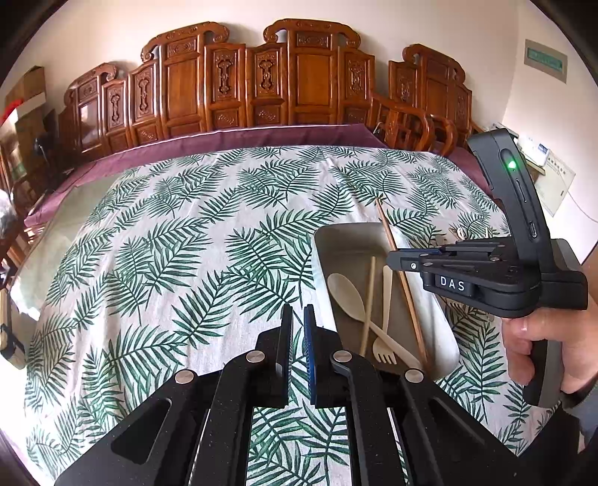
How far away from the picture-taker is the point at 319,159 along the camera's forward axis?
0.54 metres

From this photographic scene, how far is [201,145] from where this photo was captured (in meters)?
0.88

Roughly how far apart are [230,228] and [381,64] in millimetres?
1343

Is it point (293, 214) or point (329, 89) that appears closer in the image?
point (293, 214)

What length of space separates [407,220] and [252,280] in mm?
298

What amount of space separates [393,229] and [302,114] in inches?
41.62

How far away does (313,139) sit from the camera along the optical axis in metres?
0.92

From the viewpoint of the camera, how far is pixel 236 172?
1.568 ft

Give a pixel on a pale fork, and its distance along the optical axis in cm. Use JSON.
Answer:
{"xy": [382, 350], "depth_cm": 22.6}

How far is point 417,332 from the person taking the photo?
232mm

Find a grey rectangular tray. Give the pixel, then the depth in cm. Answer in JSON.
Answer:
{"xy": [329, 239], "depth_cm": 29.7}

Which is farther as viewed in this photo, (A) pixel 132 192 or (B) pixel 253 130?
(B) pixel 253 130

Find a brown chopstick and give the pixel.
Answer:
[387, 228]

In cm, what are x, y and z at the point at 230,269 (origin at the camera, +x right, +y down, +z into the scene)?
(-9.1, 2.1, 30.0)

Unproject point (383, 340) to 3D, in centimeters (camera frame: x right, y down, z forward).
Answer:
(9.5, 9.6, 23.3)

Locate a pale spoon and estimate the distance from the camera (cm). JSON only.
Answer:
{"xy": [345, 295], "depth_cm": 25.8}

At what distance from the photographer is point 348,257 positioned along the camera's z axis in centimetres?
31.7

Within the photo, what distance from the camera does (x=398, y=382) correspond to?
0.07 m

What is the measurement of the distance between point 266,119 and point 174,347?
117.7 cm

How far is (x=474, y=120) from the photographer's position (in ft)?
3.59

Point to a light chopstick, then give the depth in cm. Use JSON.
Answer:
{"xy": [368, 307], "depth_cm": 26.7}

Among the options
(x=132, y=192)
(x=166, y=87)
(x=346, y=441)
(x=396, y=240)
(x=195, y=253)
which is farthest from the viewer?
(x=166, y=87)
